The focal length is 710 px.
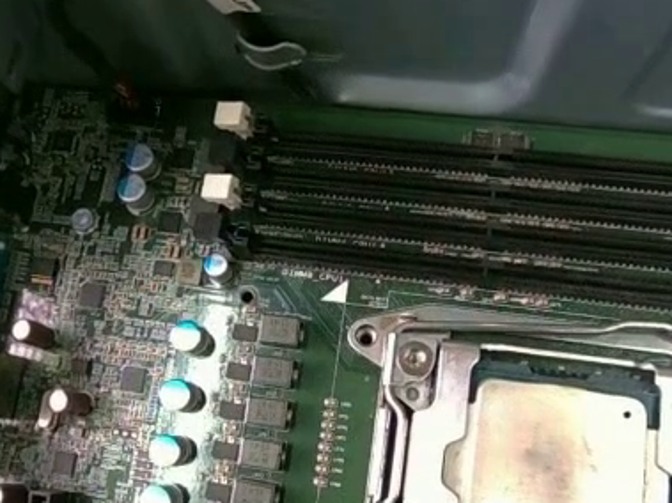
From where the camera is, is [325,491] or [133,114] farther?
[133,114]

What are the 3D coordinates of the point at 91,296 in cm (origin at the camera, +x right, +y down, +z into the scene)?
(-6.7, 1.2, 18.6)

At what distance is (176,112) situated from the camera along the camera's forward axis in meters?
0.201

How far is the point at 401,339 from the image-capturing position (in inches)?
6.89

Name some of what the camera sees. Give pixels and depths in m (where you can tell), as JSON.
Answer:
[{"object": "silver cpu cover", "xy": [415, 459], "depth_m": 0.166}, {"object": "thin wire lever", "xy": [559, 330]}]

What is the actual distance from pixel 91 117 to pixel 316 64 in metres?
0.069

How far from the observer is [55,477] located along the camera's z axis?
174mm

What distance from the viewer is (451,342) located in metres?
0.172

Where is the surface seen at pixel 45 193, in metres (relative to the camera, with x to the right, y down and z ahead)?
(-0.084, -0.017, 0.196)

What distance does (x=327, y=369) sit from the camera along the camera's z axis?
17.8 centimetres

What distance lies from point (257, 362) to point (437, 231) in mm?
57

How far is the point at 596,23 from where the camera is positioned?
154 millimetres

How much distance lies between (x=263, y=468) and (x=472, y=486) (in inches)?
1.93

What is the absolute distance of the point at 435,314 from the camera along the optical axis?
0.587ft

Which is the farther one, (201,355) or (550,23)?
(201,355)

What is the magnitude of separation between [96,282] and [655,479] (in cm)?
14.6

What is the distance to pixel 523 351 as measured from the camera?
0.563 ft

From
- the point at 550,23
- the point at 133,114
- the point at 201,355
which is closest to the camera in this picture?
the point at 550,23
